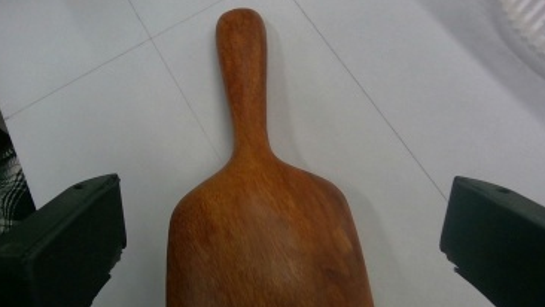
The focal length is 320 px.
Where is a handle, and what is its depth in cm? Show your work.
Position in the image: (241, 42)
Opposite edges: (225, 83), (265, 80)
Size in pixels = sqrt((265 - 225)^2 + (83 - 80)^2) = 40 px
Physical size: about 2.2 cm
Depth = focal length * physical size / size in pixels = 320 * 2.2 / 40 = 17.6 cm
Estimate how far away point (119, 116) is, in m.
0.20
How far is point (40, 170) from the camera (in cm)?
19.5
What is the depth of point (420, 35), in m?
0.19
